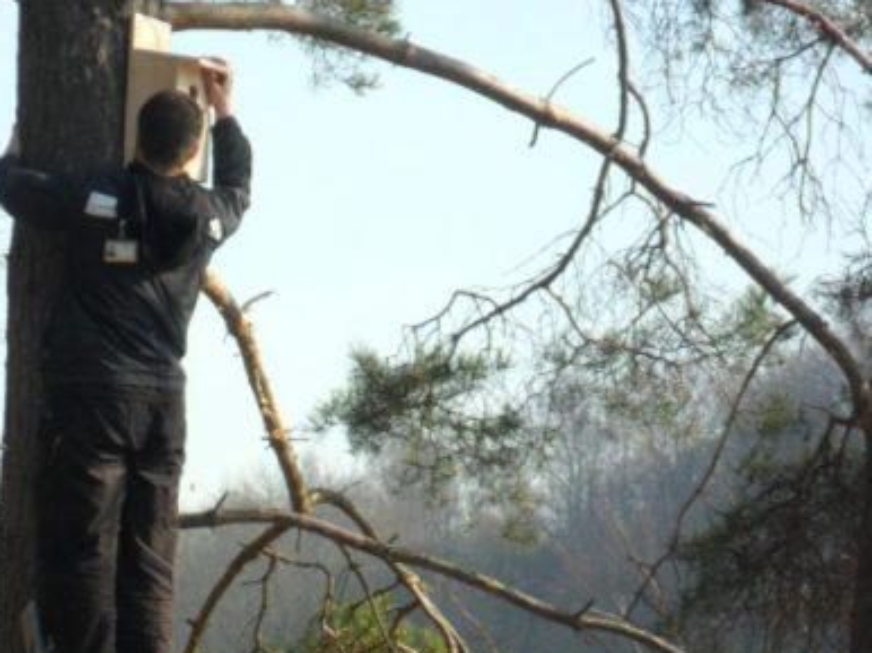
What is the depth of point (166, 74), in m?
10.031
